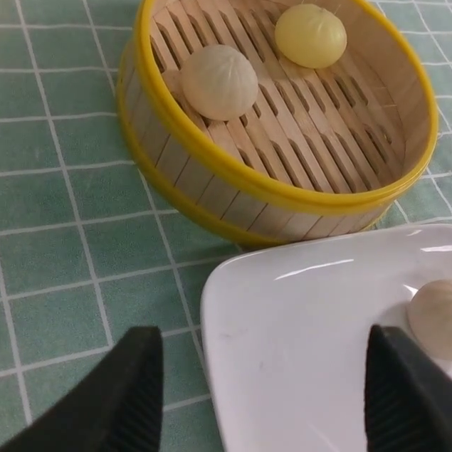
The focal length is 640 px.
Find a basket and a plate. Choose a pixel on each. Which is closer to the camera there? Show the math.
Basket: pixel (324, 127), depth ≈ 47.3 cm
Plate: pixel (296, 297), depth ≈ 41.0 cm
Comparison: 41.0 < 47.3
Closer: plate
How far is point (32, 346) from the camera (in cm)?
34.0
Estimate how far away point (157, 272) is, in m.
0.39
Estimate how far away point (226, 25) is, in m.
0.50
